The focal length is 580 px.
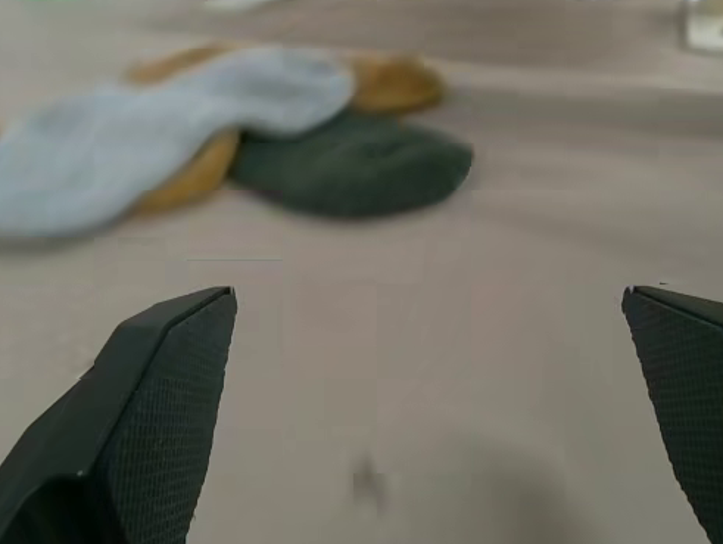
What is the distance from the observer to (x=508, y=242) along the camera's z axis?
0.581 feet

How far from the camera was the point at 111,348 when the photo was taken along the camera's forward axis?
2.91 inches

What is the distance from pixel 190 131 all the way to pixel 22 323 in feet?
0.311

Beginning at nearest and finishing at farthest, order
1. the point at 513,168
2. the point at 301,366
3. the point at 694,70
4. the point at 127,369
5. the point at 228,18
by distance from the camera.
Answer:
the point at 127,369
the point at 301,366
the point at 513,168
the point at 694,70
the point at 228,18

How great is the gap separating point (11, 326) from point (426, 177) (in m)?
0.136

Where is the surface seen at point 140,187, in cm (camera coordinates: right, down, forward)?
(-7.6, -2.9, 20.2)

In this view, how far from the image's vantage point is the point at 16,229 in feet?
0.608

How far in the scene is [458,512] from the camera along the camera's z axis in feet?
0.352

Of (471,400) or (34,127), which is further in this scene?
(34,127)

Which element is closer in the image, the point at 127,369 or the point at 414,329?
the point at 127,369

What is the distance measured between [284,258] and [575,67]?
0.214m

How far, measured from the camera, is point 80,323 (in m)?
0.158

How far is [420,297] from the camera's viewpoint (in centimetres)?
15.9

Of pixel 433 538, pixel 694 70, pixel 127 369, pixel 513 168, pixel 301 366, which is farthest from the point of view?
pixel 694 70

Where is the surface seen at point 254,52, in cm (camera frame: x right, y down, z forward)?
(-5.0, -10.2, 26.9)

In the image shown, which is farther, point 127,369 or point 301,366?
point 301,366

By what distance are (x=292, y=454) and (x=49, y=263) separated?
11.0cm

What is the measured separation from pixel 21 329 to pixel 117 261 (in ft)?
0.110

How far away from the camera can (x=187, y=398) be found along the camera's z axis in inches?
3.10

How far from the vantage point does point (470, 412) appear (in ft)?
0.412

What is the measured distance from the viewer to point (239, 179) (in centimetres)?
21.2

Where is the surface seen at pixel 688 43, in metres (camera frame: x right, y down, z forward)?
(0.187, -0.131, 0.322)

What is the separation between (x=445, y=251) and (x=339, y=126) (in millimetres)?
88
